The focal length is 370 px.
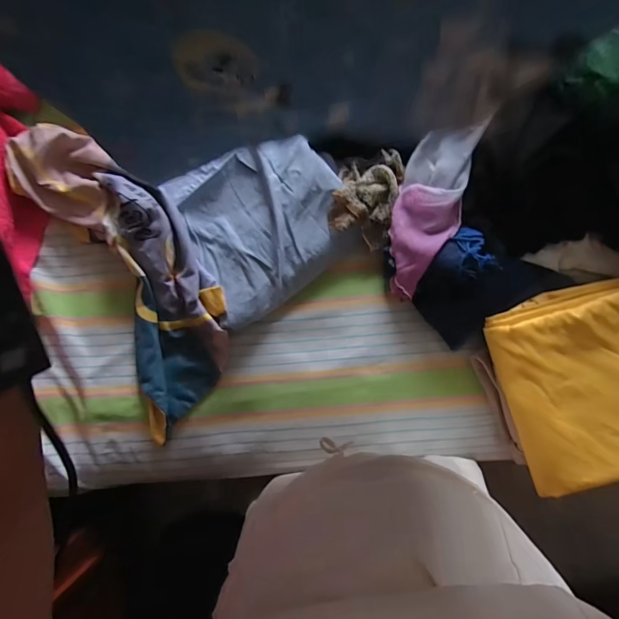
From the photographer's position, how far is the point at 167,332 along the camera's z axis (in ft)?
2.24

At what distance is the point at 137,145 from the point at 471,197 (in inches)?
20.46

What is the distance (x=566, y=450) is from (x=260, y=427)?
1.718 ft

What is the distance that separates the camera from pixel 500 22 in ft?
0.97

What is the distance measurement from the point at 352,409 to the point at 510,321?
333 millimetres

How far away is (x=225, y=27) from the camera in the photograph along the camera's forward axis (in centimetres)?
30.6

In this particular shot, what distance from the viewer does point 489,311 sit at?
627 millimetres

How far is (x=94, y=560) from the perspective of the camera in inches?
30.11

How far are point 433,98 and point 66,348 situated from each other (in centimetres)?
71.4

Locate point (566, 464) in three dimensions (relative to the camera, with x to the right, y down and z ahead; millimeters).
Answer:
(414, 249, 597)

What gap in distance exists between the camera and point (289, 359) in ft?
2.33

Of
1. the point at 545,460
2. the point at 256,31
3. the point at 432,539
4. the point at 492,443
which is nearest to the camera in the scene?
the point at 432,539

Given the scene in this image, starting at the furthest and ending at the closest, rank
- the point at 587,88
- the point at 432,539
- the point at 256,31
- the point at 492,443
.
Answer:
the point at 492,443 > the point at 587,88 > the point at 256,31 > the point at 432,539

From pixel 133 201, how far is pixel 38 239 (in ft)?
0.80

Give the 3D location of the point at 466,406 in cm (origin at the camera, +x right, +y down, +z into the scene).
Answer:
(29.9, 18.4, 70.6)

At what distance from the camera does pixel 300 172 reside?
0.68 meters

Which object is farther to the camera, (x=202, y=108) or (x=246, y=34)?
(x=202, y=108)

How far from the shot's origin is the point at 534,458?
0.62 meters

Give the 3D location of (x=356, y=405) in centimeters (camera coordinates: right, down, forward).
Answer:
(9.4, 19.4, 74.8)

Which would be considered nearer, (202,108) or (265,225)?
(202,108)

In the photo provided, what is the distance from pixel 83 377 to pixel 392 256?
0.61m

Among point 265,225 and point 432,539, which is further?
point 265,225

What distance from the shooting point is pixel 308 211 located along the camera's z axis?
2.223 ft
